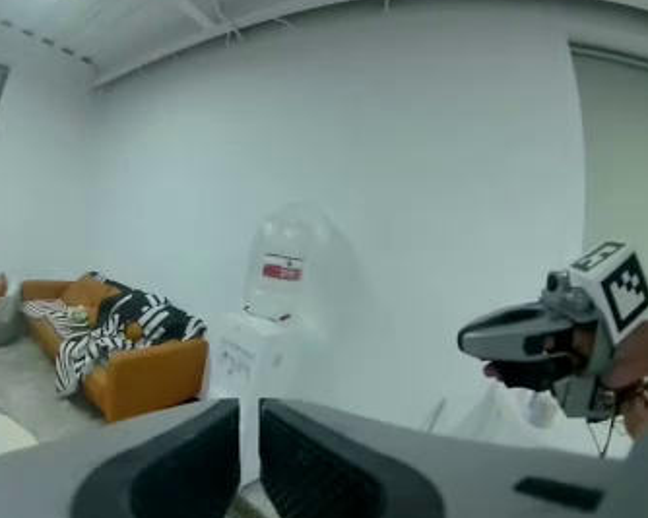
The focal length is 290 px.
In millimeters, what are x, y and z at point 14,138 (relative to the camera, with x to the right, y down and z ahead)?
(-2862, -1191, 1660)

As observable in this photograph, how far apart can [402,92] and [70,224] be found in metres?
3.316

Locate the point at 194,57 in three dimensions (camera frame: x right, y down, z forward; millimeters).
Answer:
(-961, -1667, 1920)

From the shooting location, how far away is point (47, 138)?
1.967 meters

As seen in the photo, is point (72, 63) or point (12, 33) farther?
point (72, 63)

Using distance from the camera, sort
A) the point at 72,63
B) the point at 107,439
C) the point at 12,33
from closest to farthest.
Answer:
1. the point at 107,439
2. the point at 12,33
3. the point at 72,63

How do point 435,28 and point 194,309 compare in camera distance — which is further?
point 194,309

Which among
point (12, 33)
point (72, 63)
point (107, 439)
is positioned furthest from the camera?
point (72, 63)

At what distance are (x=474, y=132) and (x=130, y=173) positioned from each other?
8.196ft

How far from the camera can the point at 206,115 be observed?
1.843 m

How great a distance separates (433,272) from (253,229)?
0.988m

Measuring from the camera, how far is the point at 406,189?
1.420m

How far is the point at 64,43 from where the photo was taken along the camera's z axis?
1708mm

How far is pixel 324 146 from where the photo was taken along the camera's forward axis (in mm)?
1549

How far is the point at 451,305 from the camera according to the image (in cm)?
134.1

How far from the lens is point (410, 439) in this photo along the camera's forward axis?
0.076 metres

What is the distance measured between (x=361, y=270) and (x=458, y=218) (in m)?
0.511

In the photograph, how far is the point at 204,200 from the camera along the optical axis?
5.916 feet

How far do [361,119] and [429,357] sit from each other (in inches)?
48.16

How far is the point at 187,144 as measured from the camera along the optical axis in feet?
6.179

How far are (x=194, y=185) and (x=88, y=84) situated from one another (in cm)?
220.4

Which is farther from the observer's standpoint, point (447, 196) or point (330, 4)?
point (330, 4)

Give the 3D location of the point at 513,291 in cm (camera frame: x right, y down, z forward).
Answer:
(84.1, 14.4, 125.9)
